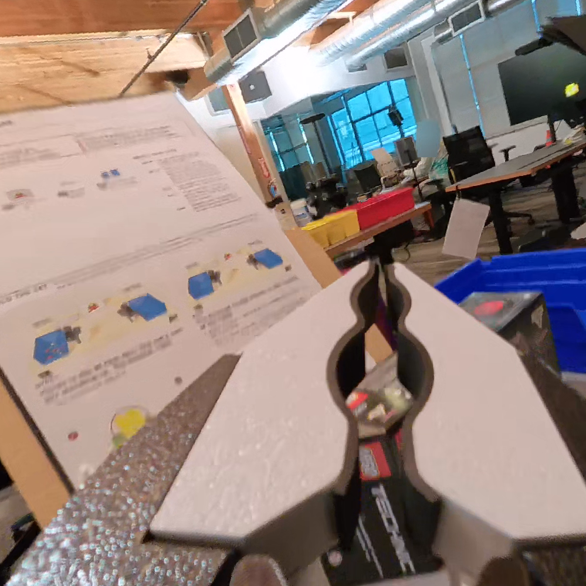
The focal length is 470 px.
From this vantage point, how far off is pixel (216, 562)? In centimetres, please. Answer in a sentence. Along the camera's viewing axis, pixel (216, 562) is 6.2 centimetres out.
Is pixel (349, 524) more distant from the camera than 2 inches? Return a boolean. True
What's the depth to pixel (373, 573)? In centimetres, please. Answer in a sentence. From the lens, pixel (373, 573) is about 37.0 centimetres away.
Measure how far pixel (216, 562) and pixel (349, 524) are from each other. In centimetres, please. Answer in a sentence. A string stretched from pixel (216, 562) to pixel (349, 524) would measure 2.3 centimetres.
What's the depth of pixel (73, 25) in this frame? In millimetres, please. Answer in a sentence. From the viewpoint of this photo, pixel (73, 25) is 5264 millimetres away.
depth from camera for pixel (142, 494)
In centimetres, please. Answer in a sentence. Seen from the camera, pixel (142, 494) lies at a depth of 7.3 centimetres.
